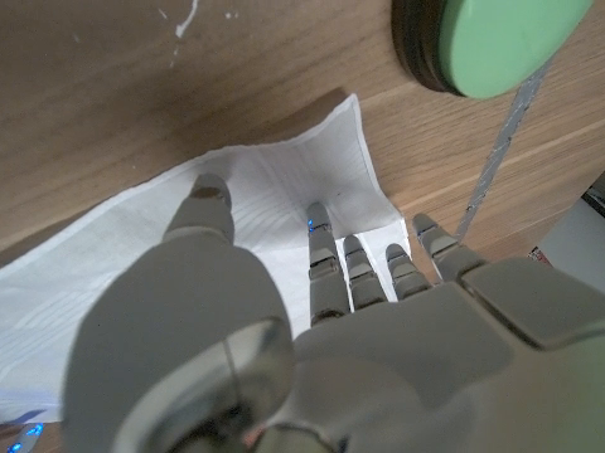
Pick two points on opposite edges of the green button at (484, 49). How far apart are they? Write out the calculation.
Physical size ≈ 7.5 cm
Endpoints: (395, 49), (557, 49)
Apparent size = 557 − 395 = 162 px
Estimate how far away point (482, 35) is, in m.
0.11
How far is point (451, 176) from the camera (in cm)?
24.2
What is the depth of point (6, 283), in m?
0.15
